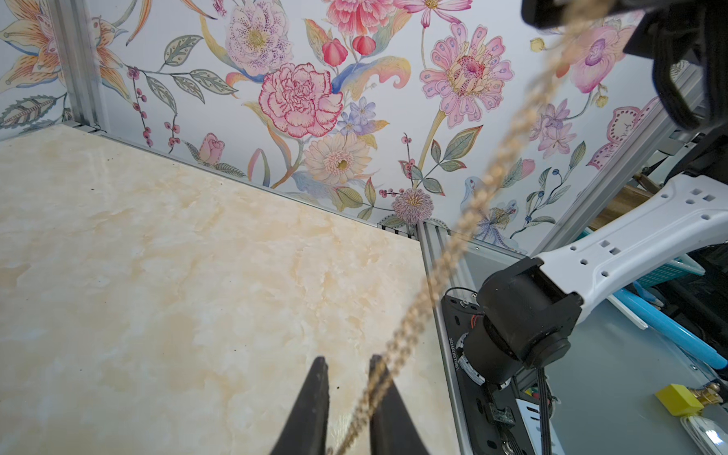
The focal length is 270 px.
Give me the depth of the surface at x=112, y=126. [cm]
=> The camera is 55.6 cm from the surface at x=112, y=126.
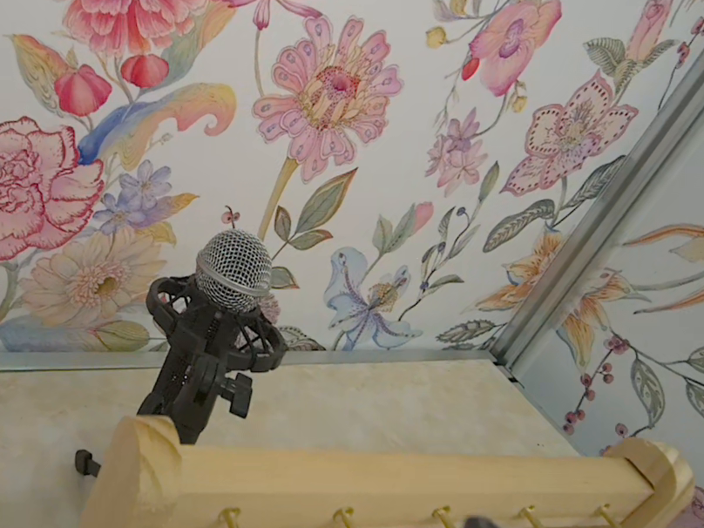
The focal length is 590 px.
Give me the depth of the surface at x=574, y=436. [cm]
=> The camera is 94.7 cm from the surface at x=574, y=436.
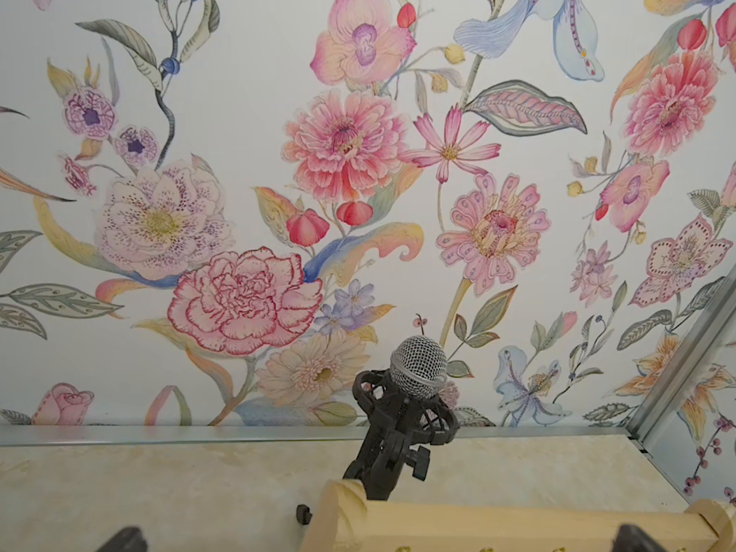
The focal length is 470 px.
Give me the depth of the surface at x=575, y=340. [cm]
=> The camera is 71.8 cm from the surface at x=575, y=340.
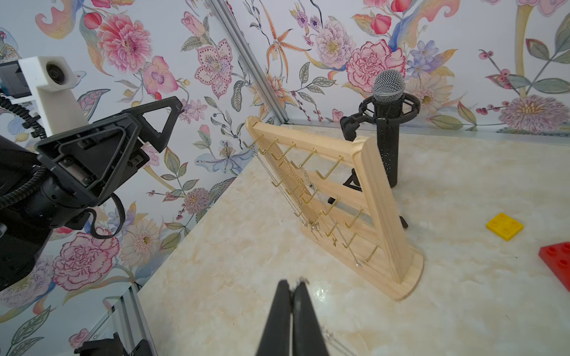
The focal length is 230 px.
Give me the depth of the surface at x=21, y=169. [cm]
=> The camera is 23.7 cm from the surface at x=21, y=169.
